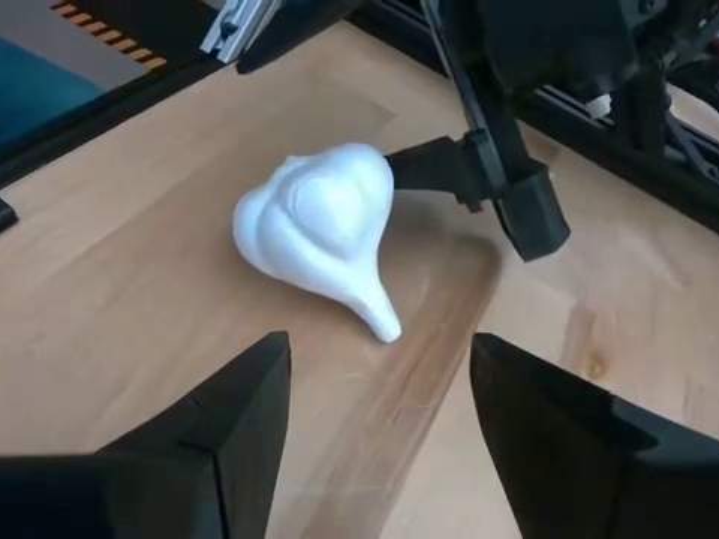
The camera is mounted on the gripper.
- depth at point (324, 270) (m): 0.162
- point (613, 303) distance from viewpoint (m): 0.244
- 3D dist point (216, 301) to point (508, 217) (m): 0.115
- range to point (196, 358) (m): 0.163
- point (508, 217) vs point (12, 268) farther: point (508, 217)
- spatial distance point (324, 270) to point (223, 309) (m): 0.043
